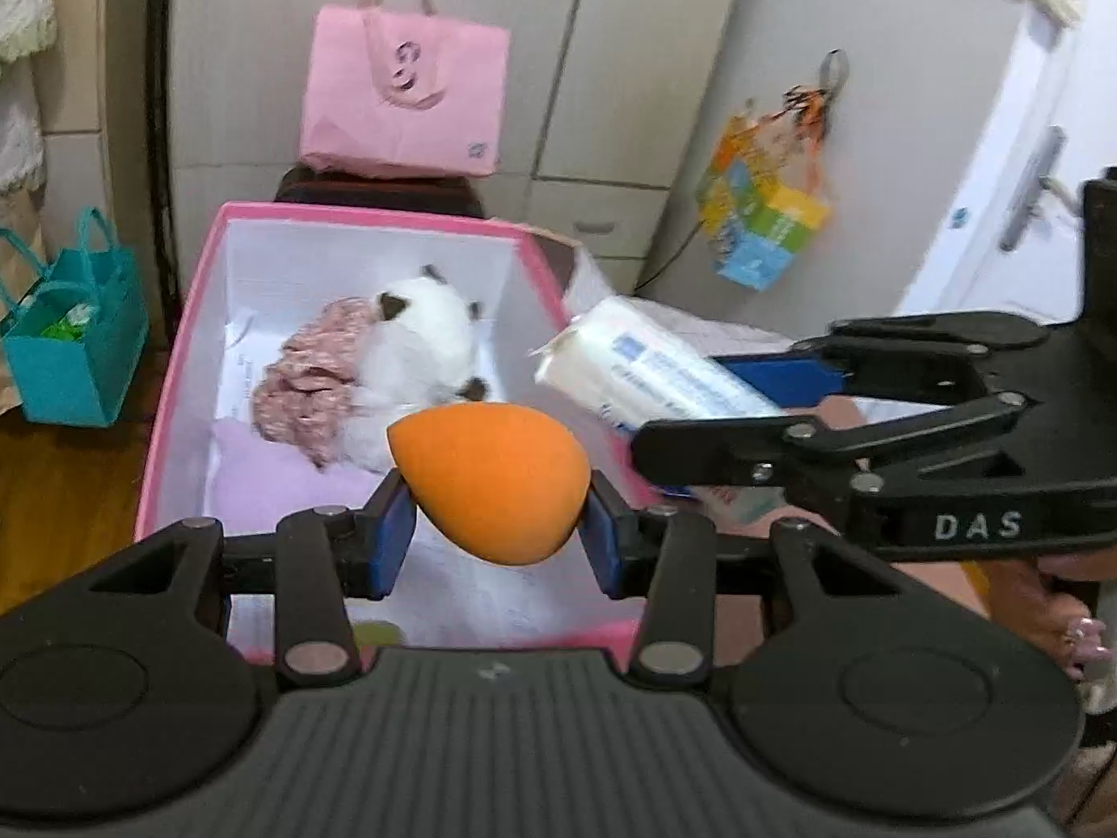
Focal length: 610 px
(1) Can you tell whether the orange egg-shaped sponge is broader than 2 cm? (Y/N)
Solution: Y
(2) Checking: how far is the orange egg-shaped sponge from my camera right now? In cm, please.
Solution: 13.4
